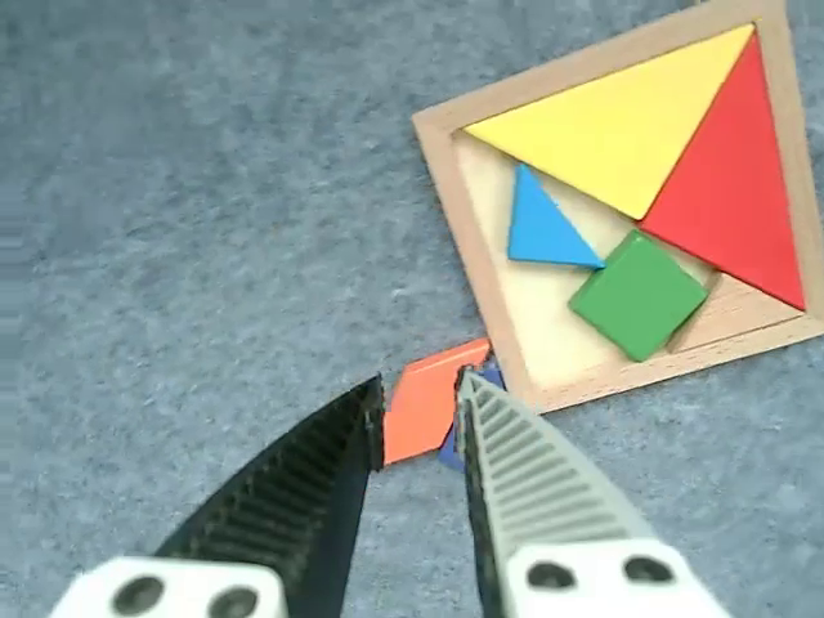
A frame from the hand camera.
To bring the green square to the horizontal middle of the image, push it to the left.
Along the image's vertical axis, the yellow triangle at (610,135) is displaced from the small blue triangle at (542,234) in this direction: up.
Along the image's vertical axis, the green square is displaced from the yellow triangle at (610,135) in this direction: down.
